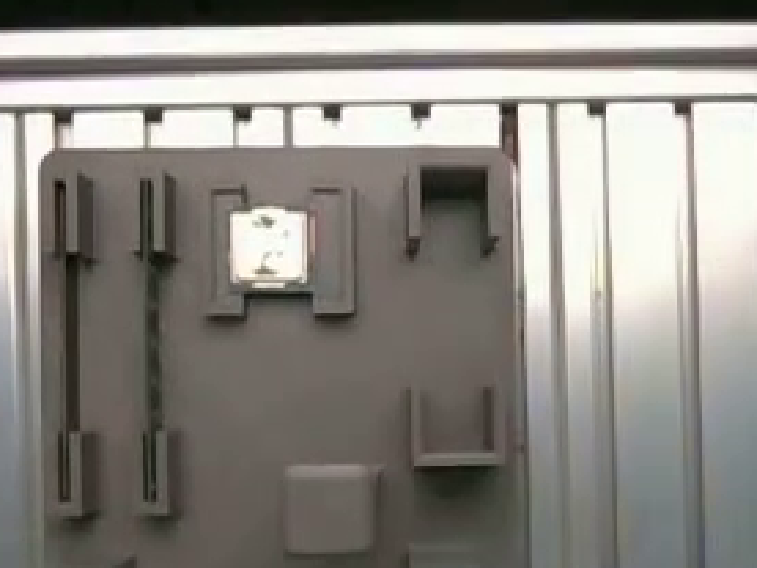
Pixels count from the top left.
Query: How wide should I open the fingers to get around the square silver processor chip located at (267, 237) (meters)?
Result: 0.035 m
